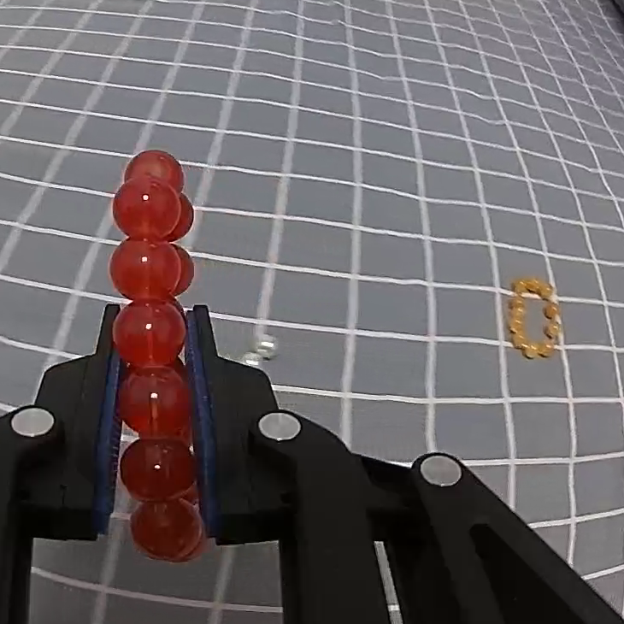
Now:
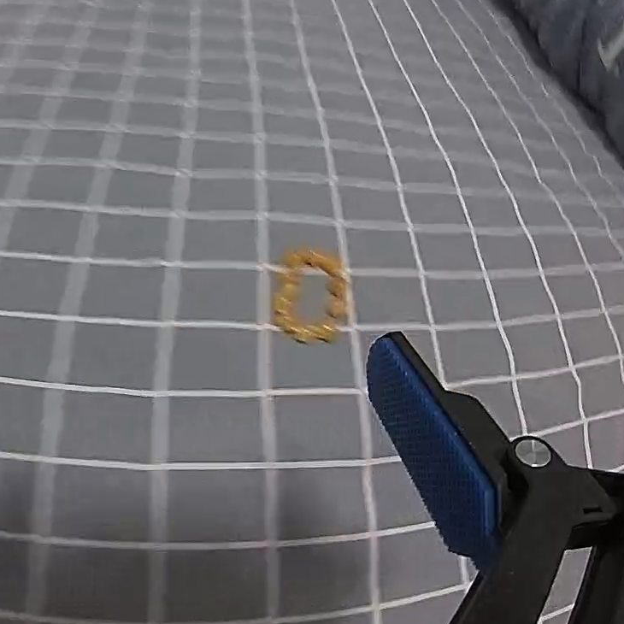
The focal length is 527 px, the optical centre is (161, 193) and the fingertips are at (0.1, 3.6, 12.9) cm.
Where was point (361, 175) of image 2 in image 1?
[556, 212]
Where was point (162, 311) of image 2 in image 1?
[426, 327]
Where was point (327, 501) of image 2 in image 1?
[545, 492]
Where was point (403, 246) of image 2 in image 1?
[592, 278]
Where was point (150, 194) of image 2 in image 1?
[398, 216]
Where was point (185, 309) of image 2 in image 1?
[441, 326]
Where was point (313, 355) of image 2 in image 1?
[537, 368]
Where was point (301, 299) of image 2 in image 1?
[527, 320]
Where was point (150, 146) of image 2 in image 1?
[389, 168]
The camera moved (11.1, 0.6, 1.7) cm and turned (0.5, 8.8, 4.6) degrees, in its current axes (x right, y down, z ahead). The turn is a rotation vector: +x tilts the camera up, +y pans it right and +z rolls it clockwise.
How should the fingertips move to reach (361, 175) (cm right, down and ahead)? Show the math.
Match in image 1: (556, 212)
Lens distortion: too large to triangulate
Depth by eye ≈ 34.6 cm
Right of the camera ≈ 13.8 cm
Down from the camera ≈ -1.2 cm
From the fingertips = (right, down, depth) − fingertips = (13.8, -1.2, 34.6) − (0.1, 3.6, 12.9) = (13.7, -4.8, 21.7) cm
Between the fingers? no
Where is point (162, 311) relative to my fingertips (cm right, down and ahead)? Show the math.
Match in image 1: (426, 327)
Lens distortion: too large to triangulate
Depth by eye ≈ 26.6 cm
Right of the camera ≈ 0.0 cm
Down from the camera ≈ 6.1 cm
From the fingertips = (right, down, depth) − fingertips = (0.0, 6.1, 26.6) − (0.1, 3.6, 12.9) = (-0.1, 2.5, 13.7) cm
Between the fingers? no
